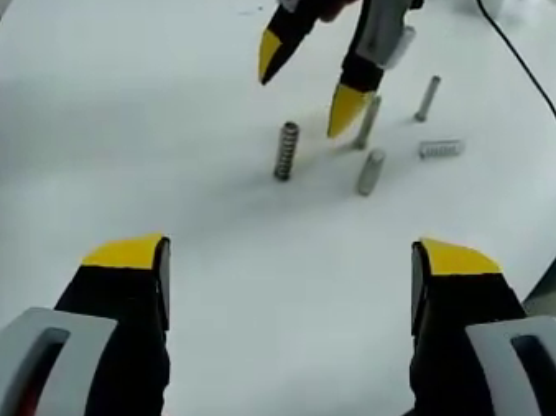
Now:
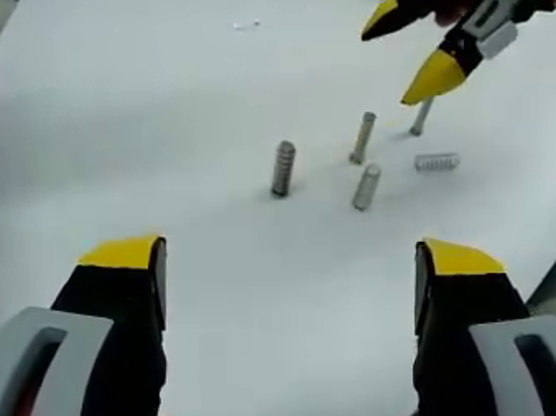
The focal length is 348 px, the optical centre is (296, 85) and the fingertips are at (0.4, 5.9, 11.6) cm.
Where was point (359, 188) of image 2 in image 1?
[362, 173]
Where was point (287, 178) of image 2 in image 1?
[289, 161]
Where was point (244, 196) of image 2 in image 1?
[246, 180]
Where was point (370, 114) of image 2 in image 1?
[376, 97]
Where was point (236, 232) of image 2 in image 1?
[237, 217]
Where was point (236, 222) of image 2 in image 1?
[237, 208]
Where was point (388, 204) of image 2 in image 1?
[391, 190]
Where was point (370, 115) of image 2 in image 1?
[376, 99]
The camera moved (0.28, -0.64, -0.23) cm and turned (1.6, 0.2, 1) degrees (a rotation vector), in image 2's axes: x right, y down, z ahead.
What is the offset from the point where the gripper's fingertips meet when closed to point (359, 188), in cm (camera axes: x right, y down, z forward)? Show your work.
In image 1: (362, 173)
Lens distortion: small
With the camera's turn undone = (362, 173) rotated by (-1.6, -0.2, -1) degrees = (363, 182)
Parallax in y = 182 − 188 = -6 px, too small to triangulate
Depth by eye ≈ 30.5 cm
Right of the camera ≈ 5.7 cm
Down from the camera ≈ 9.4 cm
From the fingertips = (right, down, depth) − fingertips = (5.7, 9.4, 30.5) − (0.4, 5.9, 11.6) = (5.3, 3.5, 18.9) cm
Between the fingers? no
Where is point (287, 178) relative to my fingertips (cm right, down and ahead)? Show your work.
In image 1: (289, 161)
Lens distortion: small
With the camera's turn undone = (289, 161) rotated by (-1.6, -0.2, -1) degrees = (289, 171)
Parallax in y = 171 − 178 = -7 px, too small to triangulate
Depth by eye ≈ 28.7 cm
Right of the camera ≈ -0.8 cm
Down from the camera ≈ 7.9 cm
From the fingertips = (right, down, depth) − fingertips = (-0.8, 7.9, 28.7) − (0.4, 5.9, 11.6) = (-1.2, 2.0, 17.1) cm
Between the fingers? no
